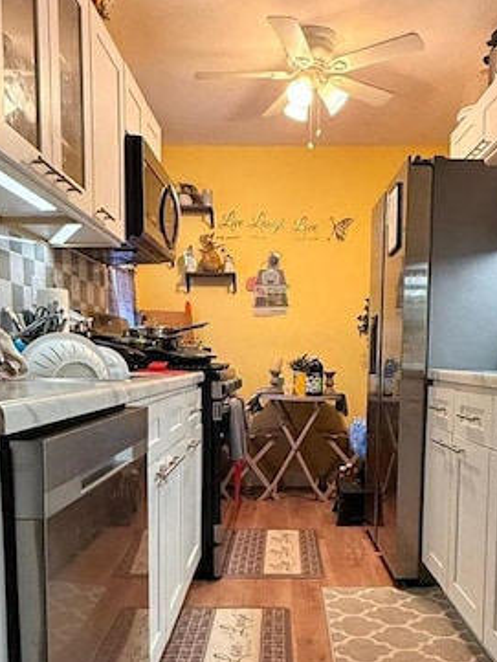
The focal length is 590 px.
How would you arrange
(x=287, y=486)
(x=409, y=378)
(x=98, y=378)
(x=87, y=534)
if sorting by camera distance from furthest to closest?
1. (x=287, y=486)
2. (x=409, y=378)
3. (x=98, y=378)
4. (x=87, y=534)

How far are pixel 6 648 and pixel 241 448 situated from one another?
7.88ft

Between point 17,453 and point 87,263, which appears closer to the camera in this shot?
point 17,453

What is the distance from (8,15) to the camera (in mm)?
1676

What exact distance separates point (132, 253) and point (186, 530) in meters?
1.60

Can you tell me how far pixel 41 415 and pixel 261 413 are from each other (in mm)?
3464

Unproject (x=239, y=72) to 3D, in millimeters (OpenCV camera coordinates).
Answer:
(-26, -1270, 3254)

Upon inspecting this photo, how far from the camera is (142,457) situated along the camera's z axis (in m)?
1.33

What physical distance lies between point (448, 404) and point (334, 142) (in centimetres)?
281

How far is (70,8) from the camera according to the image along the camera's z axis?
7.08 ft

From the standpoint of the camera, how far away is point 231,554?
2.88 meters

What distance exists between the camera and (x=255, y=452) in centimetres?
423

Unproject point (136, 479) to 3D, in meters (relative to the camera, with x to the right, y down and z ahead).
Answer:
(-0.24, 0.34, 1.27)

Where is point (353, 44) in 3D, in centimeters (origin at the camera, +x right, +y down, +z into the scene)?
(54, -139, 318)

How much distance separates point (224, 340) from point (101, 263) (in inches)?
58.8

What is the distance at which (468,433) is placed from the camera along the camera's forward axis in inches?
76.5

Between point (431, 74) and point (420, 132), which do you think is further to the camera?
point (420, 132)

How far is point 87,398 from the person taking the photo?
0.98 m

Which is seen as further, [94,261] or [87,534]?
[94,261]

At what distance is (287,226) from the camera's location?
4550mm

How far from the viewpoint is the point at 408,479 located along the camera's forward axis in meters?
2.49

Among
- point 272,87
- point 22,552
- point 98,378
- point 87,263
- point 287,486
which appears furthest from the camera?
point 287,486

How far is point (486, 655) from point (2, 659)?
168 centimetres
